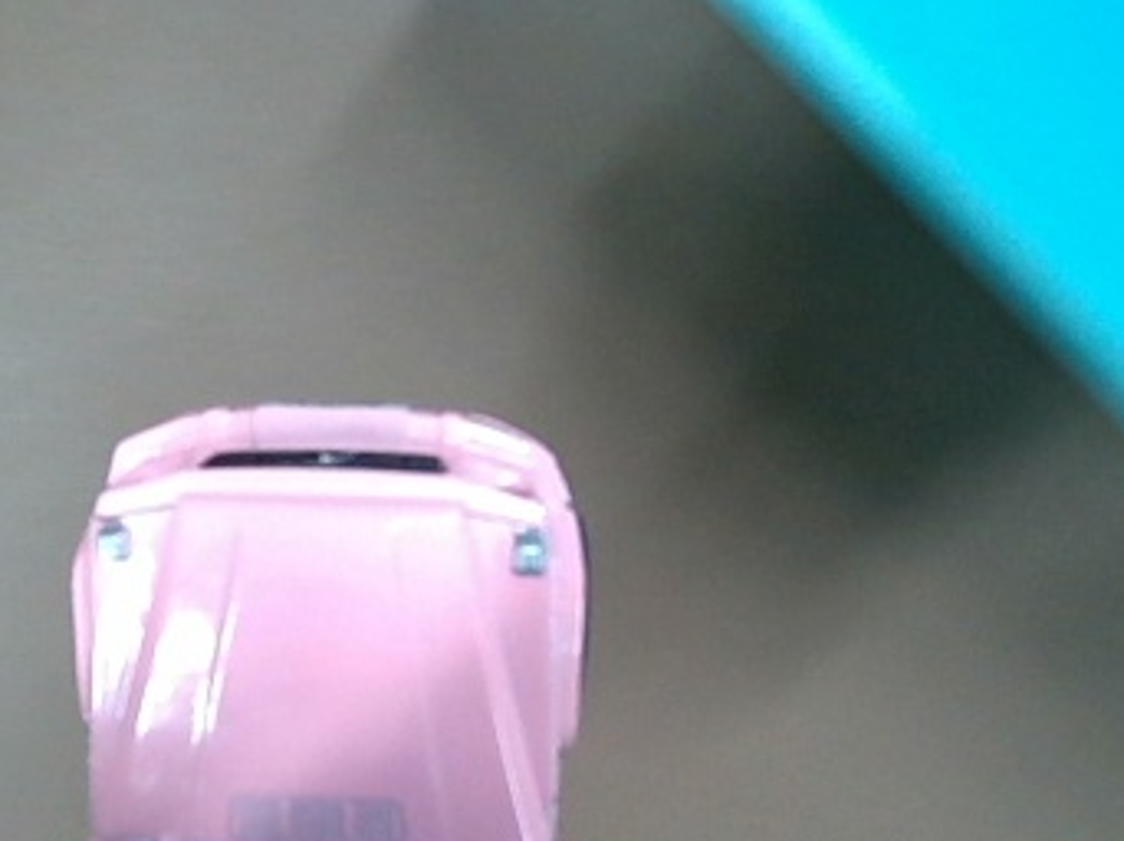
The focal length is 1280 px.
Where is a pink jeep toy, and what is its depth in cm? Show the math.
Pixel: (327, 592)
Opposite edges: (90, 722), (569, 736)
Apparent size = √((569 - 90)² + (736 - 722)²) = 479 px
Actual size ≈ 5.0 cm
Distance from the camera = focal length · actual size / apparent size = 1280 · 5.0 / 479 = 13.4 cm
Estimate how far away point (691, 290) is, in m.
0.263
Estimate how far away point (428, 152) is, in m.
0.256
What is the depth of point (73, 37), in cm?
25.2
